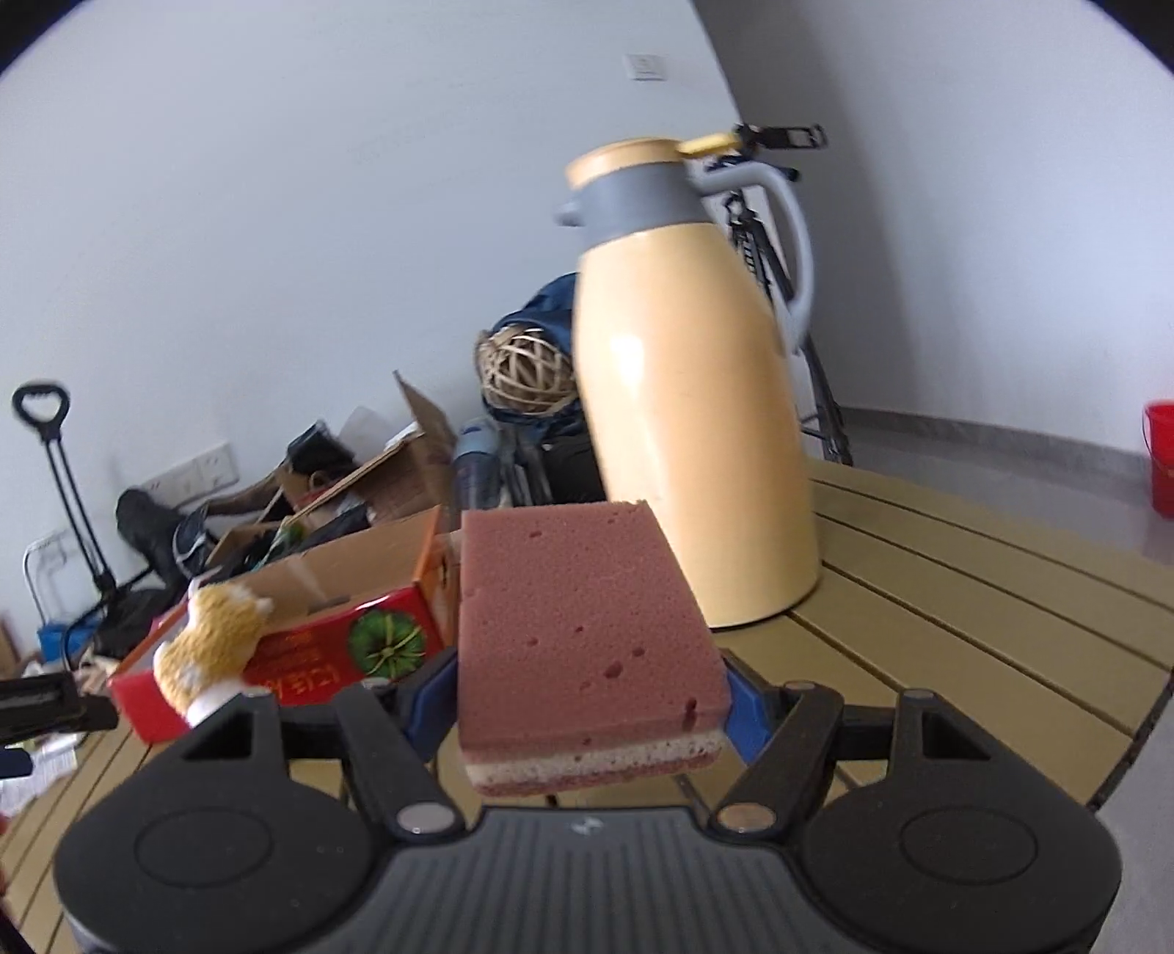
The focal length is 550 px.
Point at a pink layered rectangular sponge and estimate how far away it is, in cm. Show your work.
Position in the image: (580, 632)
Edge pixels: (458, 655), (713, 640)
Size in pixels = √((713 - 458)² + (655 - 640)²) = 255 px
Real size ≈ 6.2 cm
Depth = focal length × real size / size in pixels = 550 × 6.2 / 255 = 13.4 cm
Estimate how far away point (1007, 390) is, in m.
1.671
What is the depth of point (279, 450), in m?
1.028
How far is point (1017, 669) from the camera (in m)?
0.215
